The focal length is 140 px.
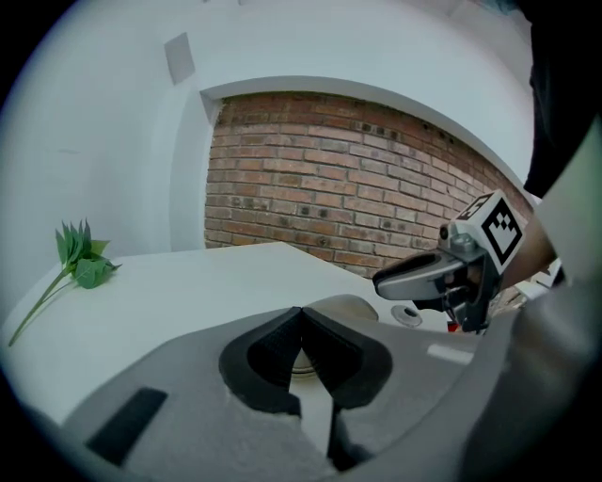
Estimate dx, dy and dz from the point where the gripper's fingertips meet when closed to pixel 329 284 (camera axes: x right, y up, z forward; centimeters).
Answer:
(5.9, -5.6, 21.5)

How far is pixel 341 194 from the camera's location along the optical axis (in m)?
0.574

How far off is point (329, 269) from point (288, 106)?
720 mm

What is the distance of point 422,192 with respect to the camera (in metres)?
0.533

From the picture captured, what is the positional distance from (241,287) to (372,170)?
641 millimetres

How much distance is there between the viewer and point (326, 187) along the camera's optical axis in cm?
57.3

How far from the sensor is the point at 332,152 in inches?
21.36

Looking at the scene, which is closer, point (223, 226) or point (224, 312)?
point (224, 312)

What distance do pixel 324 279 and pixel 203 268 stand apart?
0.300 metres

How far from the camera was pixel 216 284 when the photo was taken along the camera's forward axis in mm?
254

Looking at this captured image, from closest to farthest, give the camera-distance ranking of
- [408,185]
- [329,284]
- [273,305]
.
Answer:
1. [273,305]
2. [329,284]
3. [408,185]

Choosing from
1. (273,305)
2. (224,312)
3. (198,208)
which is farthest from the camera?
(198,208)

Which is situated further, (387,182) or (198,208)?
(198,208)

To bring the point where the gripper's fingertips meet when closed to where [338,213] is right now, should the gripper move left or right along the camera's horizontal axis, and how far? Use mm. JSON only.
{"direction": "right", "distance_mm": 148}

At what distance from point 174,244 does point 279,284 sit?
0.558 m

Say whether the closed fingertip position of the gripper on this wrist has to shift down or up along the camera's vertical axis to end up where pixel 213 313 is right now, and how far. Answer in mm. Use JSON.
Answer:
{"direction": "down", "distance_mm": 61}

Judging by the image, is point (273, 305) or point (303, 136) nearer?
point (273, 305)

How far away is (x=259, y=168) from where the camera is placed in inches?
22.80

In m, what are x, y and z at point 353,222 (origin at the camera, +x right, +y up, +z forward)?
(0.224, 0.071, 0.592)

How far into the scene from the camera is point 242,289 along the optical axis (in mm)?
258

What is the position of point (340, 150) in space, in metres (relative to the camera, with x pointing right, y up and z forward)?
(0.168, 0.379, 0.537)

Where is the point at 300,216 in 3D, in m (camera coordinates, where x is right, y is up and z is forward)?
(-0.004, 0.095, 0.607)

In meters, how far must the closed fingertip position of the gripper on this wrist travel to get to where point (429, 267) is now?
0.135

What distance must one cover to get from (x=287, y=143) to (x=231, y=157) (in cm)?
27.1

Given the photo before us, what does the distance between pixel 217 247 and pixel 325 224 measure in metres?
0.553

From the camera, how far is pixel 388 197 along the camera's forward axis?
0.556 metres

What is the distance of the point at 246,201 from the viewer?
613mm
